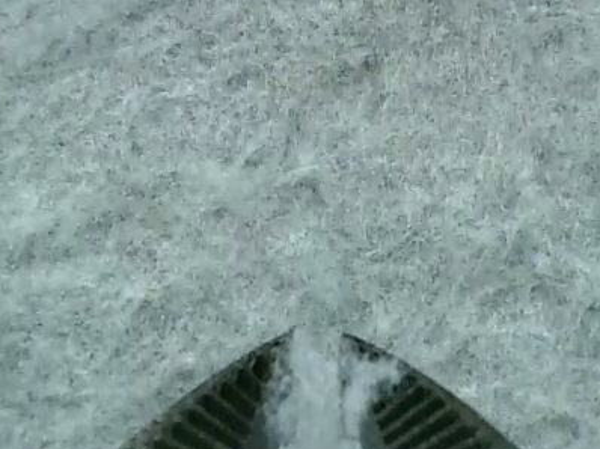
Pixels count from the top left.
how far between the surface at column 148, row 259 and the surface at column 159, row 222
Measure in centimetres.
1.0 centimetres
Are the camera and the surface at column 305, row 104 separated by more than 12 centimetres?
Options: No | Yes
Yes
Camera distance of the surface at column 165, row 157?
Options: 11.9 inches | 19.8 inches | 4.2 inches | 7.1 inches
7.1 inches
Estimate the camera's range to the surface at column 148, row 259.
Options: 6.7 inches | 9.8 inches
6.7 inches
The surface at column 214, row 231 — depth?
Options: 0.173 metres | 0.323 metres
0.173 metres
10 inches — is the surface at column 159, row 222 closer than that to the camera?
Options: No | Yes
Yes
